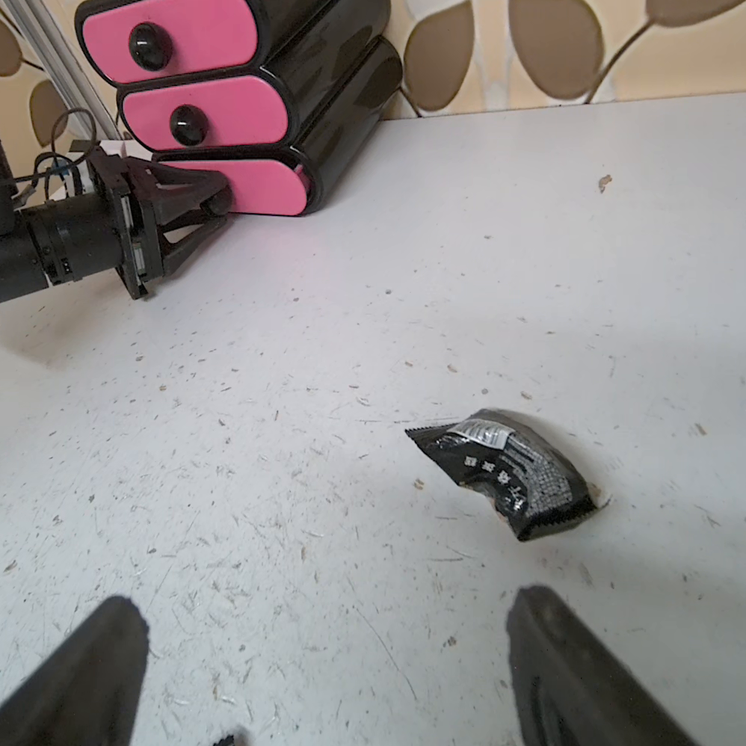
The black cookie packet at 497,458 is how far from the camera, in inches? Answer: From the viewpoint of this photo, the black cookie packet at 497,458 is 8.8 in away.
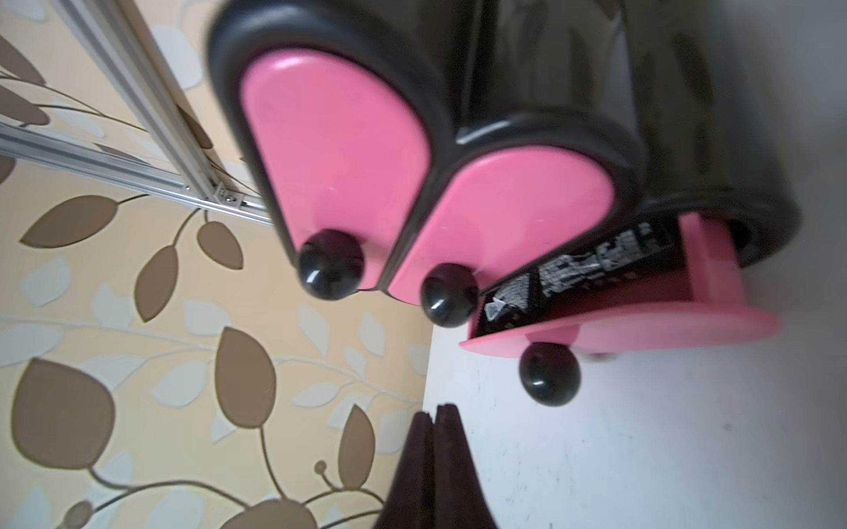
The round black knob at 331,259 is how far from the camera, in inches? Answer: From the viewpoint of this photo, the round black knob at 331,259 is 4.8 in away.
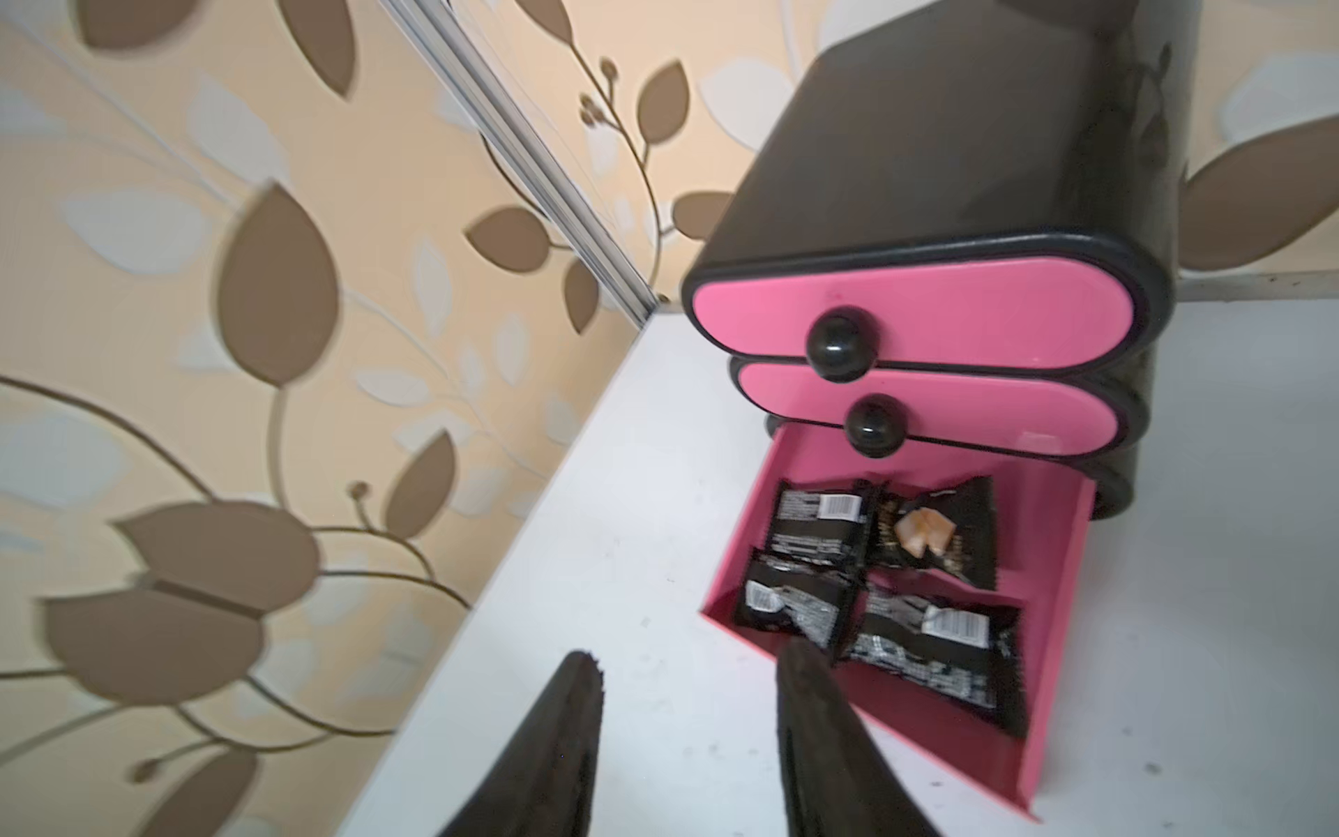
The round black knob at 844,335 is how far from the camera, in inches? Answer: From the viewpoint of this photo, the round black knob at 844,335 is 7.6 in away.
